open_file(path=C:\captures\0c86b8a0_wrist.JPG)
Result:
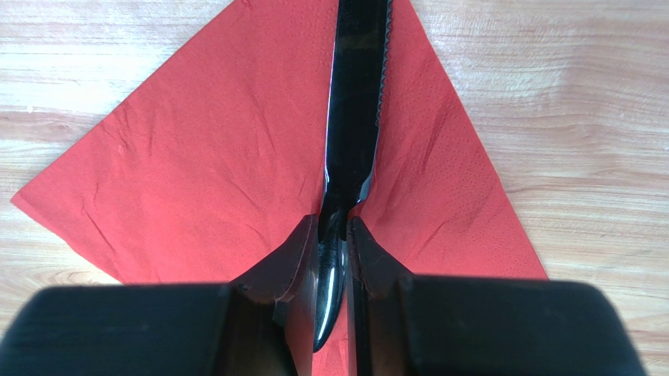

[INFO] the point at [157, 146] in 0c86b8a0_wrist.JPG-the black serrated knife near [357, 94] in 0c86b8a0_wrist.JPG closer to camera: The black serrated knife near [357, 94] in 0c86b8a0_wrist.JPG
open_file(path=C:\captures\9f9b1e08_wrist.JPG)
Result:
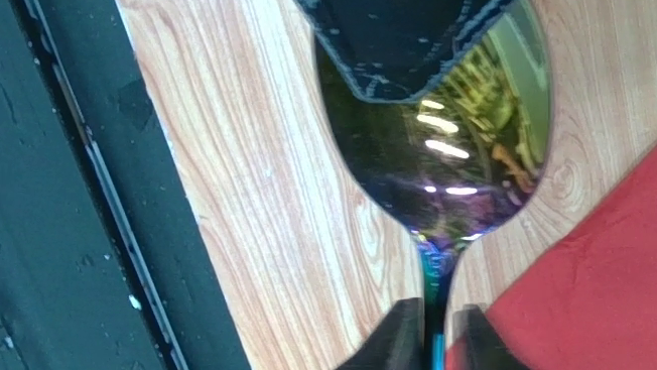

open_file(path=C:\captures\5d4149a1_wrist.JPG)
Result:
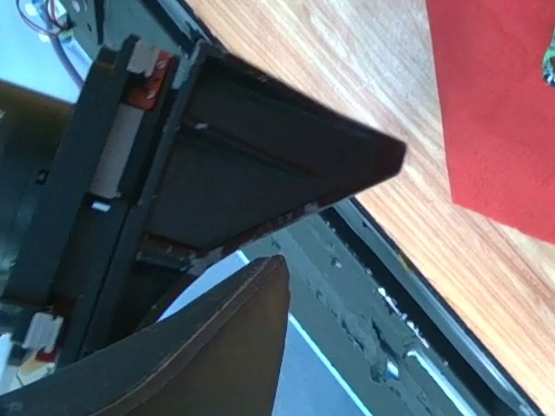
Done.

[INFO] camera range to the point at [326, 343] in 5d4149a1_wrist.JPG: 45.8 cm
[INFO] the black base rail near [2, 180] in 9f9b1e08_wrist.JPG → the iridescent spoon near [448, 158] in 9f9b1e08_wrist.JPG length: 25.5 cm
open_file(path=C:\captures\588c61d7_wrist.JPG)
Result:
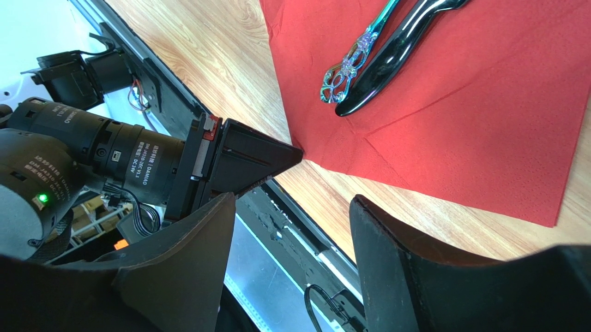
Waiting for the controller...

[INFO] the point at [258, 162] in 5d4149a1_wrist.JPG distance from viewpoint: 23.0 cm
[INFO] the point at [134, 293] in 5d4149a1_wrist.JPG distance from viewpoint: 21.2 cm
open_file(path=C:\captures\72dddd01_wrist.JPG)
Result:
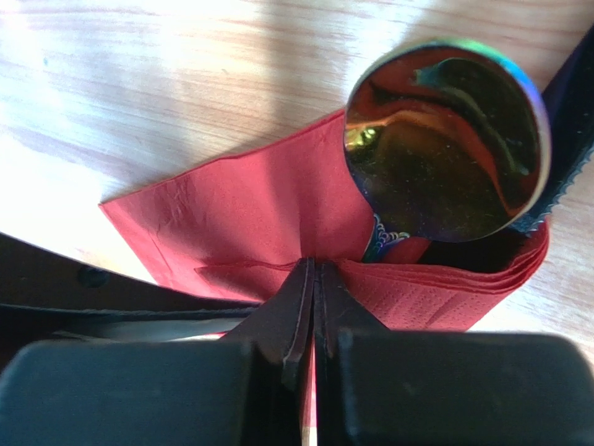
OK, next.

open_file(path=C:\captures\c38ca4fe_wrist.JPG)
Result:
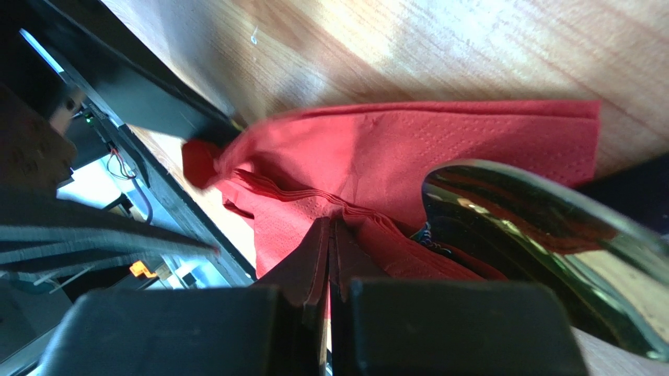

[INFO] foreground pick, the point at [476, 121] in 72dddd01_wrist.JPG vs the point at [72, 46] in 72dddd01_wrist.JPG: The point at [476, 121] in 72dddd01_wrist.JPG
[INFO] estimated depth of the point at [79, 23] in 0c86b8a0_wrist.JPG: 12.4 cm
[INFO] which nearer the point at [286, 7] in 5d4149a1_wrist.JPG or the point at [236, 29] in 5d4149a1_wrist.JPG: The point at [286, 7] in 5d4149a1_wrist.JPG
